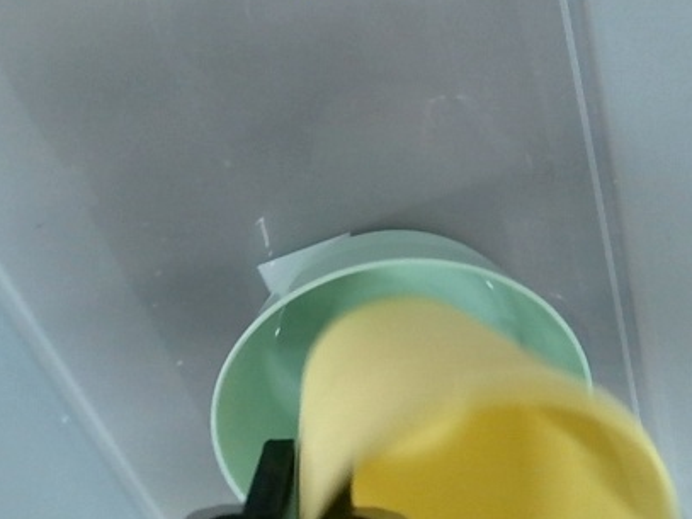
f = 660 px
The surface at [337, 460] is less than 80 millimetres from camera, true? no
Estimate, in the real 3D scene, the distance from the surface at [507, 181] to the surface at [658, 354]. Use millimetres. 105 millimetres
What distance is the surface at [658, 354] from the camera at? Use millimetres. 266 millimetres
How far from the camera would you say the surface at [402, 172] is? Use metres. 0.222 metres
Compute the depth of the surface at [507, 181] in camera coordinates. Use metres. 0.225 metres
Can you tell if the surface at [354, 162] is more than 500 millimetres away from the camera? no
